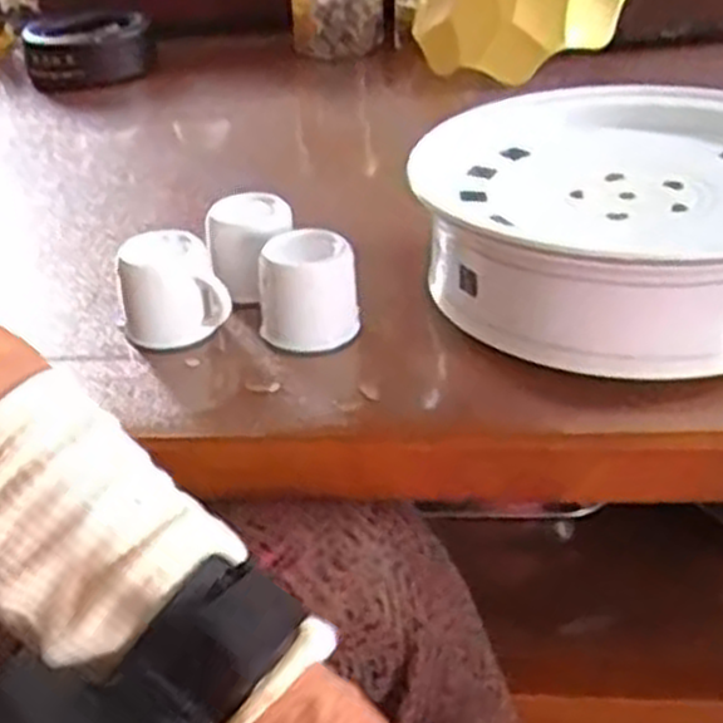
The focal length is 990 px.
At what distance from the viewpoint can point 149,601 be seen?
28.3 cm

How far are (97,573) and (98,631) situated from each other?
0.018 metres

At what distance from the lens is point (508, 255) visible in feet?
1.579

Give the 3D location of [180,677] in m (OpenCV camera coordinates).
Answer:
(-0.053, 0.092, 0.281)

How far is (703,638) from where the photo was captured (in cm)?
63.3

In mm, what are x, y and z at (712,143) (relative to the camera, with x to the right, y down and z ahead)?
(195, -122, 594)

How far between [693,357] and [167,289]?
0.269m

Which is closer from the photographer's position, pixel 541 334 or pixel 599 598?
pixel 541 334

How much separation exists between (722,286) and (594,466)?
9.6 cm

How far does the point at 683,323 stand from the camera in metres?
0.473

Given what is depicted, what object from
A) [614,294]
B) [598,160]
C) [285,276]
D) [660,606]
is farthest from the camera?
[660,606]

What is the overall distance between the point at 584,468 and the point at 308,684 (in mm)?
222

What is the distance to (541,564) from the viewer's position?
709 millimetres

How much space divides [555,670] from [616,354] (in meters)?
0.221

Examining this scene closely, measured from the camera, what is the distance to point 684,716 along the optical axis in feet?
1.963

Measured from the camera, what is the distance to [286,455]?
0.482 m

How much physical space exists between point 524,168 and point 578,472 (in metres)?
0.202

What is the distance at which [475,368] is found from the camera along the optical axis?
528mm

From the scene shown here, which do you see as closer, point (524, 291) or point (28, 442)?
point (28, 442)

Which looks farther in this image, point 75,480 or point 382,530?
point 382,530

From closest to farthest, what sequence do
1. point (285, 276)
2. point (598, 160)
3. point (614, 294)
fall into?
point (614, 294)
point (285, 276)
point (598, 160)

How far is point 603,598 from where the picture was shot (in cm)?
67.4

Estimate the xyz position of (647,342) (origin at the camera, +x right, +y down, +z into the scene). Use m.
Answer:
(0.130, -0.008, 0.477)
